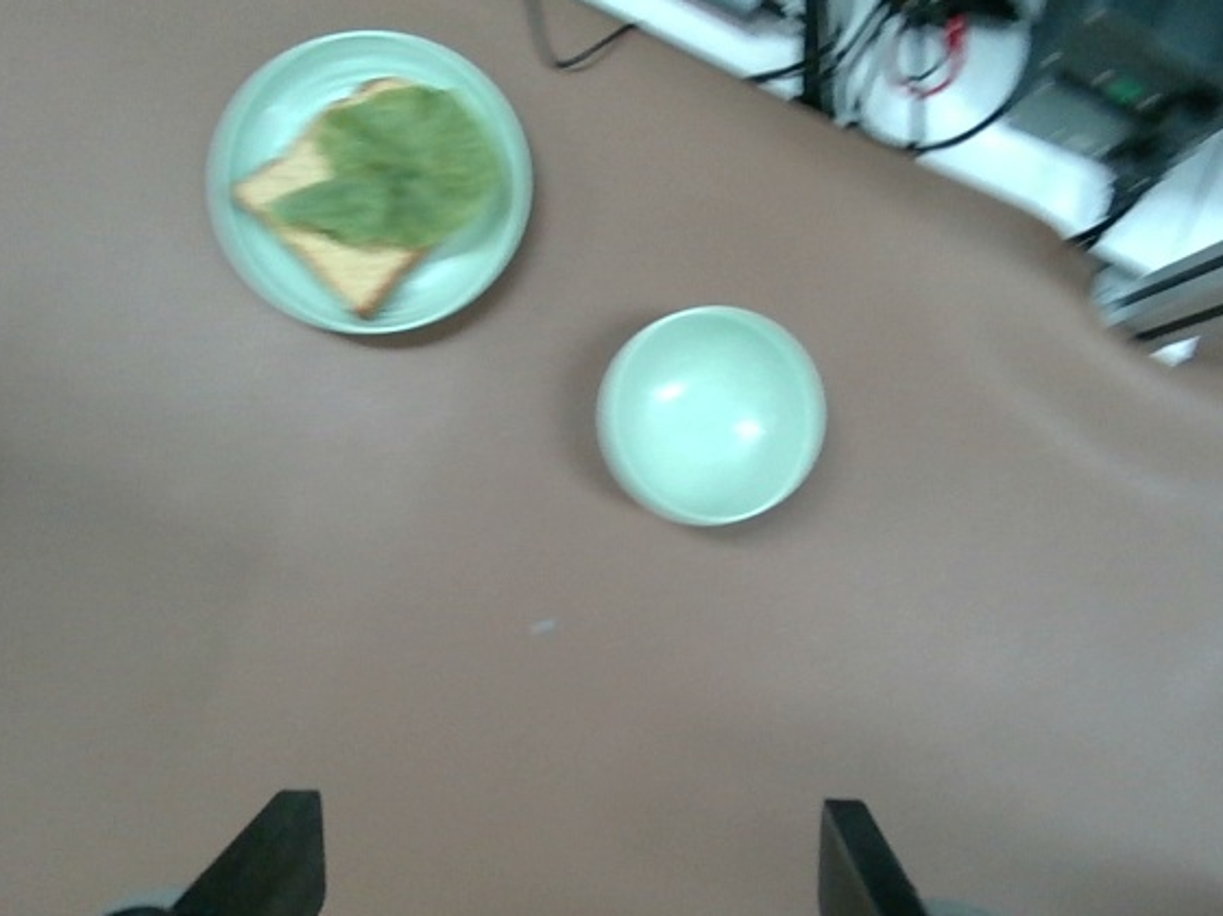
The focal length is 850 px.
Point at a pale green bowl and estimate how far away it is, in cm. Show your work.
Position in the image: (713, 406)
Endpoints: (598, 416), (825, 416)
Size in the image = 825 - 598 = 227 px
Real size ≈ 14.3 cm
Depth = focal length × real size / size in the image = 850 × 14.3 / 227 = 53.5 cm
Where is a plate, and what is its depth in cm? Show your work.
Position in the image: (317, 73)
Endpoints: (208, 182), (533, 182)
Size in the image = 533 - 208 = 325 px
Real size ≈ 21.7 cm
Depth = focal length × real size / size in the image = 850 × 21.7 / 325 = 56.8 cm
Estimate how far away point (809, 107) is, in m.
0.59
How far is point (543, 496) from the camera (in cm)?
57.4
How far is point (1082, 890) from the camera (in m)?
0.59
